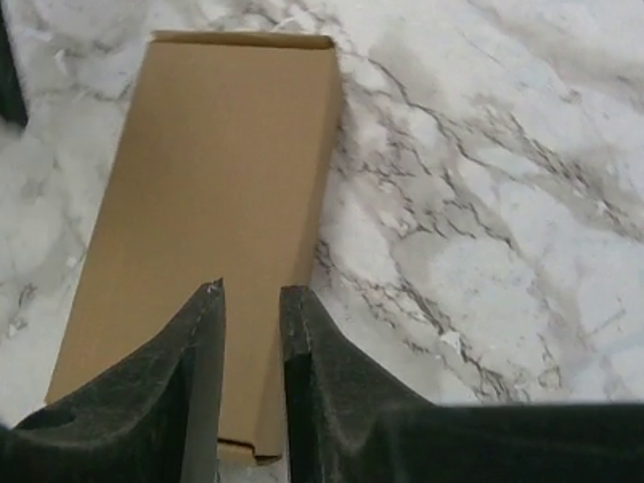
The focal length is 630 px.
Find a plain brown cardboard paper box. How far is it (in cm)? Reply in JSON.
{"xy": [216, 191], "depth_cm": 26.9}
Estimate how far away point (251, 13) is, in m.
0.363
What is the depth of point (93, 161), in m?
0.350
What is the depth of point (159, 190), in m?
0.275
